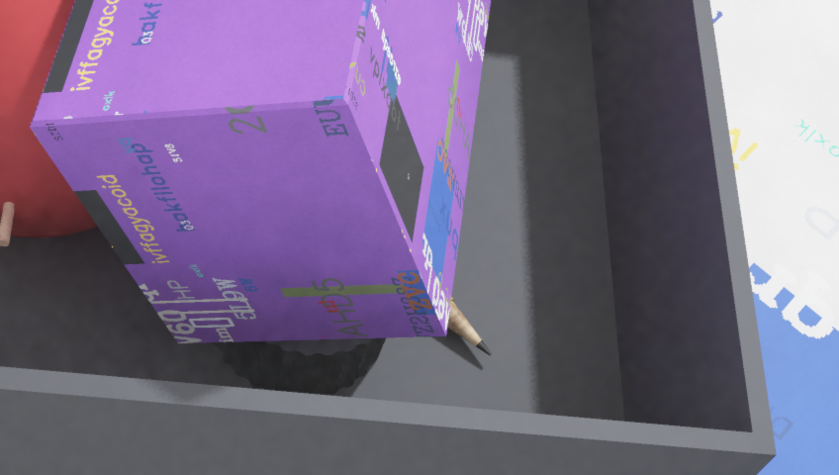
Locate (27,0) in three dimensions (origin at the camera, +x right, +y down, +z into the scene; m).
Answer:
(-0.084, -0.051, 0.319)

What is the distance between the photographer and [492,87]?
433 mm

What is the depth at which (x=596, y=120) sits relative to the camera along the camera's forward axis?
0.434 m

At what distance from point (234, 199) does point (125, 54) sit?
0.113ft

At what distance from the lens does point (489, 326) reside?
0.389 metres

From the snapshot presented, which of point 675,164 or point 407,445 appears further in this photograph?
point 675,164

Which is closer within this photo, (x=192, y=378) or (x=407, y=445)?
(x=407, y=445)

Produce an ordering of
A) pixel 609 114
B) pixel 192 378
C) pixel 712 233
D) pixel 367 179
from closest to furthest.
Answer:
pixel 367 179 → pixel 712 233 → pixel 192 378 → pixel 609 114

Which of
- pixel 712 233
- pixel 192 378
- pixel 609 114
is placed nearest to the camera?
pixel 712 233

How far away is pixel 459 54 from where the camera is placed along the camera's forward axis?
343 mm

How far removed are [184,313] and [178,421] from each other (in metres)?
0.043

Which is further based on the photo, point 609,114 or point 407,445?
point 609,114

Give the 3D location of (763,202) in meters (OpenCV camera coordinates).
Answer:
(0.101, -0.010, 0.435)

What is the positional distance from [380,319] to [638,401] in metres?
0.089

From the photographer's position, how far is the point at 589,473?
31.0 cm

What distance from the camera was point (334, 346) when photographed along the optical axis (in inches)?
13.78

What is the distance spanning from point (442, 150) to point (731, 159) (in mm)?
69

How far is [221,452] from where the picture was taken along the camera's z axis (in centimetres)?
30.0

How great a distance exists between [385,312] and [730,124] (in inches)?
6.89

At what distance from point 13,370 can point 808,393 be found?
0.726ft

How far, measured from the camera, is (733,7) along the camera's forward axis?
1.559 feet

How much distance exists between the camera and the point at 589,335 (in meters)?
0.394

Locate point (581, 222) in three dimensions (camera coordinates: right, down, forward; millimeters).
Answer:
(45, -4, 414)
